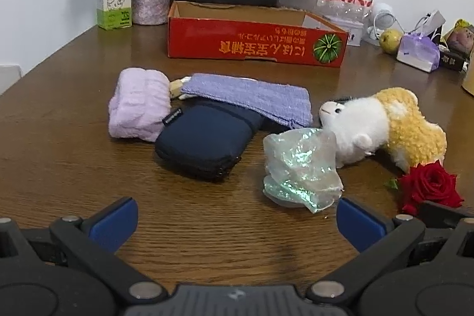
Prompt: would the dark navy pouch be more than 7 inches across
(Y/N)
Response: N

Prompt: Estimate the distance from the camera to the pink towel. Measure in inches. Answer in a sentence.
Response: The pink towel appears at a camera distance of 11.1 inches.

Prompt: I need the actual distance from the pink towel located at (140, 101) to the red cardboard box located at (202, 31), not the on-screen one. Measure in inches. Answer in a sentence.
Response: The real-world distance between the pink towel located at (140, 101) and the red cardboard box located at (202, 31) is approximately 10.1 inches.

